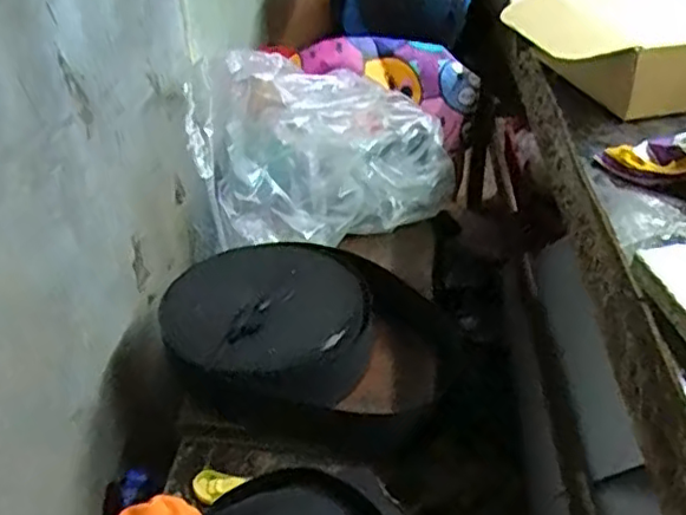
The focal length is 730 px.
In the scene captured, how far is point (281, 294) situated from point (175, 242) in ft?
0.798

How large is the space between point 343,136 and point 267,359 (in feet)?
1.275

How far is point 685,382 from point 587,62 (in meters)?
0.373

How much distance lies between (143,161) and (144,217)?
66 millimetres

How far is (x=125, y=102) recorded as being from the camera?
0.817 metres

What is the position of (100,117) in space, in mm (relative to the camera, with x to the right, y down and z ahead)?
(-251, -145, 752)

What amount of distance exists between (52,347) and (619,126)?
572 mm

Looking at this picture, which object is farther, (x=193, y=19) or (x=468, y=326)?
(x=468, y=326)

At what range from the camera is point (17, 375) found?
0.586 meters

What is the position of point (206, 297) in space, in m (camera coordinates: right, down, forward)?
(-0.143, 0.041, 0.758)

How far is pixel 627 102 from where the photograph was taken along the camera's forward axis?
2.279ft

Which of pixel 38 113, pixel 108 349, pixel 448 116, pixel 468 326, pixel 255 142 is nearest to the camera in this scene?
pixel 38 113

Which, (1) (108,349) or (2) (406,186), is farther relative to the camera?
(2) (406,186)

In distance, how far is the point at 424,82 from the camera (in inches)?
43.45

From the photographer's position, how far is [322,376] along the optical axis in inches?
27.35

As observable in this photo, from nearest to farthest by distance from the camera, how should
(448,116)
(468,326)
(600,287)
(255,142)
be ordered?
1. (600,287)
2. (255,142)
3. (448,116)
4. (468,326)

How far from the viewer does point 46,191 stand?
0.638 metres

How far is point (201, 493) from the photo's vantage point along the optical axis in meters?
0.661

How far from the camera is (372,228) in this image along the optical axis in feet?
3.103

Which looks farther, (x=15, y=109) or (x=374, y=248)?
(x=374, y=248)

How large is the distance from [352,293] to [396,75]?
49.2 centimetres

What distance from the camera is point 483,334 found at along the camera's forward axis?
1520mm

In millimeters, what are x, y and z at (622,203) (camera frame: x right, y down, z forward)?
(226, -43, 587)
